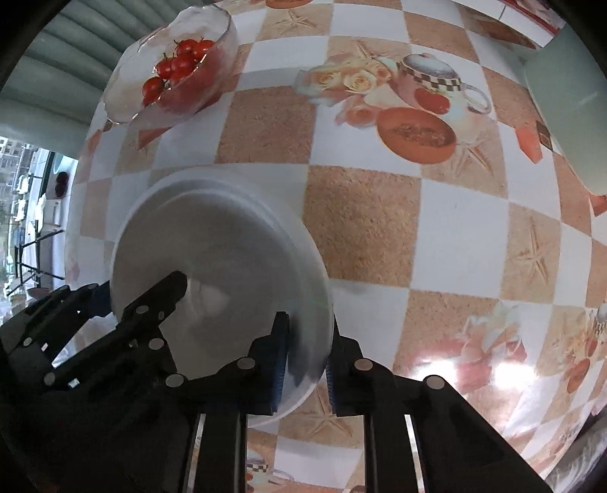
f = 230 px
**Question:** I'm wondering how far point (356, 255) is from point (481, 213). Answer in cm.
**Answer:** Approx. 8.2cm.

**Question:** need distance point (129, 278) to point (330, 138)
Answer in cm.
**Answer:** Approx. 14.4cm.

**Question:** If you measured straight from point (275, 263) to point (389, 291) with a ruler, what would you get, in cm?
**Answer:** Approx. 6.3cm.

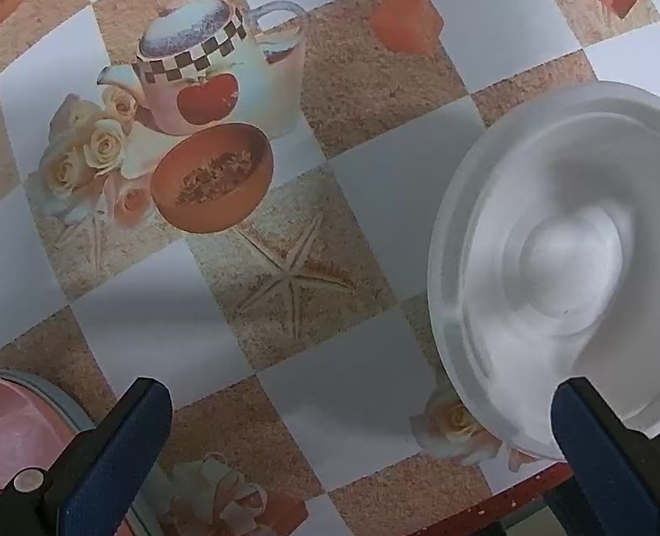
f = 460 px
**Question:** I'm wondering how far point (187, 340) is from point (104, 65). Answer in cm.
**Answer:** Approx. 13.2cm.

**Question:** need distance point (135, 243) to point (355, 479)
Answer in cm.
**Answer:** Approx. 14.2cm.

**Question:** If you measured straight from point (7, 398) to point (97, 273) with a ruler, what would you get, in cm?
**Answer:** Approx. 8.0cm.

